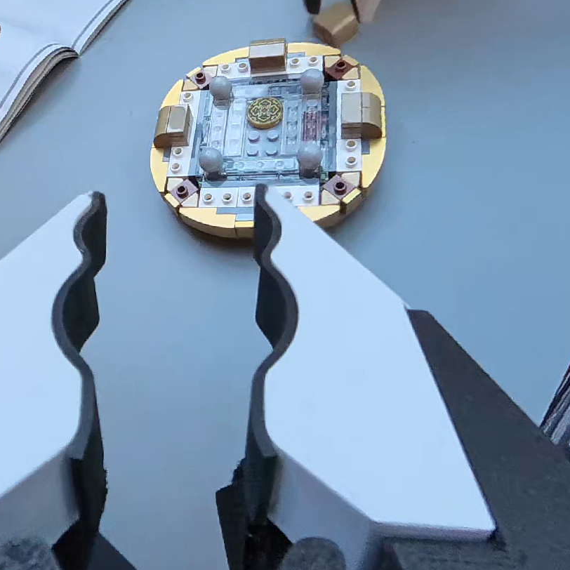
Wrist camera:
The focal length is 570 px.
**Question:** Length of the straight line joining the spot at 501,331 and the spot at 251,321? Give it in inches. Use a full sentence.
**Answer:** The estimated distance from the spot at 251,321 to the spot at 501,331 is 3.5 inches.

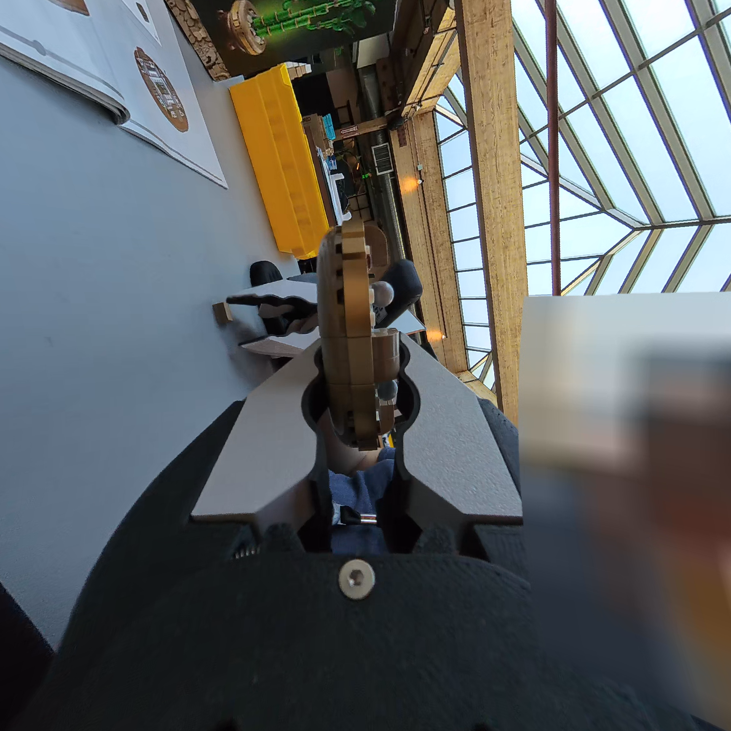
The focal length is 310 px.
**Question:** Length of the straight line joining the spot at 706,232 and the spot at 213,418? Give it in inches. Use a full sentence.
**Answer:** The estimated distance from the spot at 213,418 to the spot at 706,232 is 282.3 inches.

